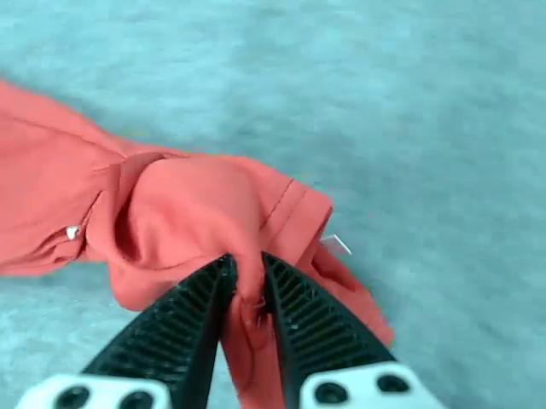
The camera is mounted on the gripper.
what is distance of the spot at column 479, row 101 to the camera The depth is 0.232 meters.
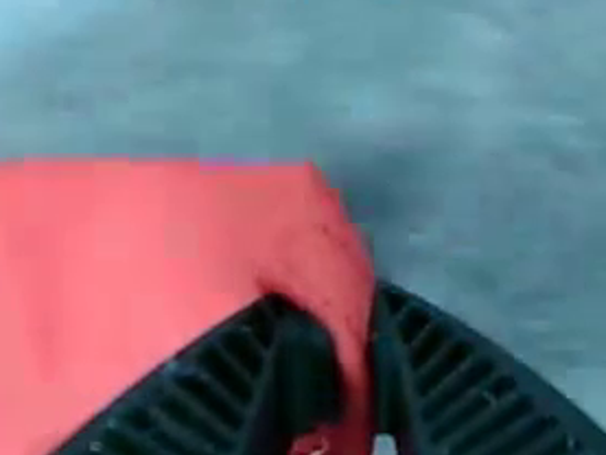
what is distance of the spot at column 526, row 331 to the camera The depth is 0.202 meters.
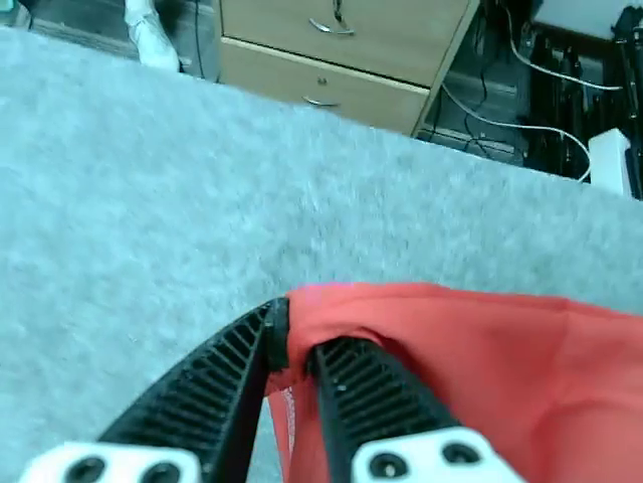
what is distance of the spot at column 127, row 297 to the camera The depth is 0.229 meters.
